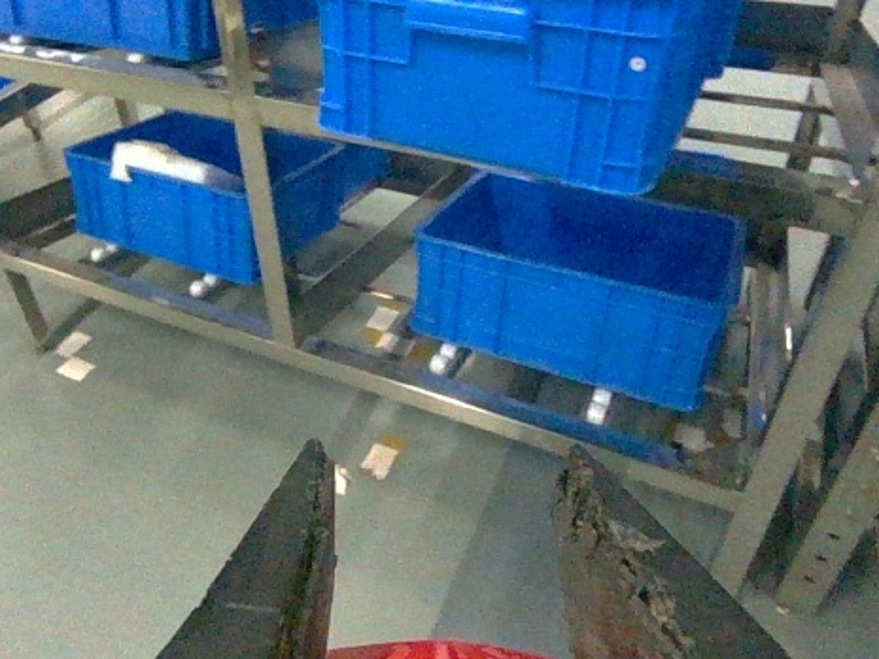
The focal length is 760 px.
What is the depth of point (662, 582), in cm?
7.3
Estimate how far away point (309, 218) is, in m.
1.37
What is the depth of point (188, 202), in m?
1.25
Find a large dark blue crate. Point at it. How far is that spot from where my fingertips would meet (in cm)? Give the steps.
Where the fingertips would meet: at (420, 441), depth: about 10.1 cm
Large dark blue crate: at (609, 291), depth: about 96.2 cm
Ahead = object depth - fingertip depth = 96.2 - 10.1 = 86.1 cm
Right of the fingertips: about 31.7 cm
Down from the fingertips: about 0.5 cm
Distance = sqrt(ahead^2 + right^2 + down^2) = sqrt(86.1^2 + 31.7^2 + 0.5^2) = 91.8 cm
